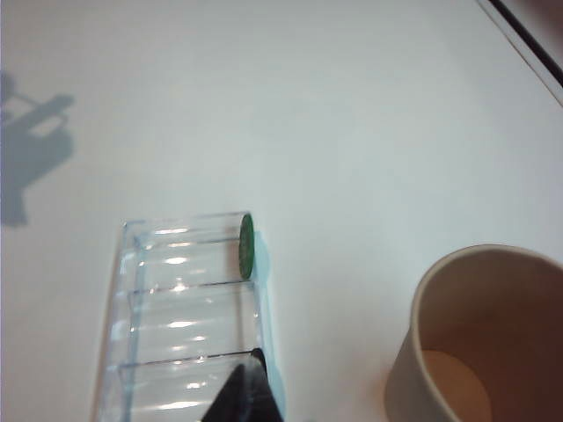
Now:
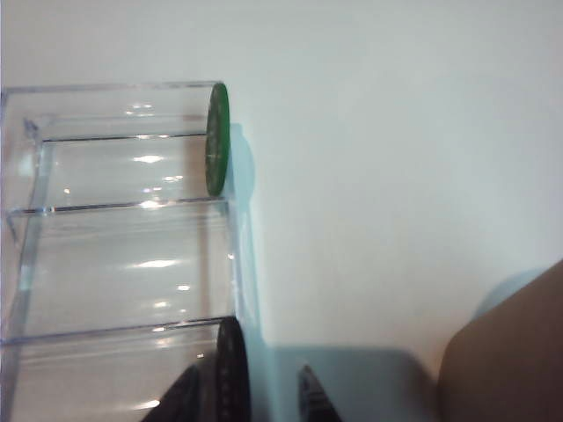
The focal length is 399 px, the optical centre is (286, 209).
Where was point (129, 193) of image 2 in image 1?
[193, 279]
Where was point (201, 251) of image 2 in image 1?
[237, 312]
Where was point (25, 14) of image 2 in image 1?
[126, 170]
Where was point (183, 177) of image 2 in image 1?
[225, 268]
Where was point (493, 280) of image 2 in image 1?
hidden
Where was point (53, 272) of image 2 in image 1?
[151, 327]
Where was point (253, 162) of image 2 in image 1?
[268, 257]
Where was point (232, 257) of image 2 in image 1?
[256, 315]
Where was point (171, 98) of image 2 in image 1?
[217, 219]
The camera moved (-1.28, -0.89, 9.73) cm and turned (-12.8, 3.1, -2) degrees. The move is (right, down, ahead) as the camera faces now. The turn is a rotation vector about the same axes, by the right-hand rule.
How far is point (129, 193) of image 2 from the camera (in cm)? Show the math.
In image 1: (193, 279)
Lens distortion: small
Without the rotation = (193, 279) rotated by (12.8, -3.1, 2) degrees = (170, 186)
Parallax in x = 170 - 129 = 41 px
Pixels from centre = 170 - 286 = -116 px
Depth = (focal length · move right - pixels from centre · move ahead) / parallax = (399 · (-1.28) - (-116) · 9.73) / 41 = (-510.72 - (-1128.68)) / 41 = 617.96 / 41 = 15.1 cm
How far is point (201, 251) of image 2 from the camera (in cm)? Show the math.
In image 1: (237, 312)
Lens distortion: small
Without the rotation = (237, 312) rotated by (12.8, -3.1, 2) degrees = (215, 219)
Parallax in y = 219 - 251 = -32 px
Pixels from centre = 219 - 209 = 10 px
Depth = (focal length · move down - pixels from centre · move ahead) / parallax = (399 · (-0.89) - 10 · 9.73) / (-32) = (-355.11 - 97.3) / (-32) = -452.41 / (-32) = 14.1 cm
